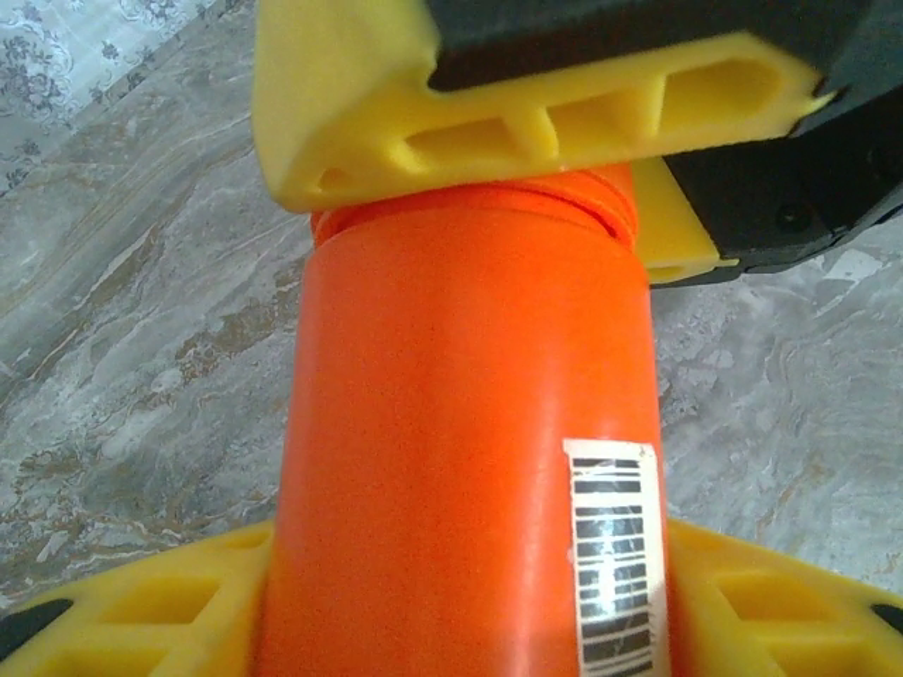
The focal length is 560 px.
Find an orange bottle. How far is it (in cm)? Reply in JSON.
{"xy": [474, 337], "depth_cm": 6.1}
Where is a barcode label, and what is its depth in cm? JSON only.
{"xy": [615, 511], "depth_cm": 6.1}
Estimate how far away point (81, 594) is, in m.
0.062
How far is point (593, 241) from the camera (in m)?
0.068
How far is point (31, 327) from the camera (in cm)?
32.1
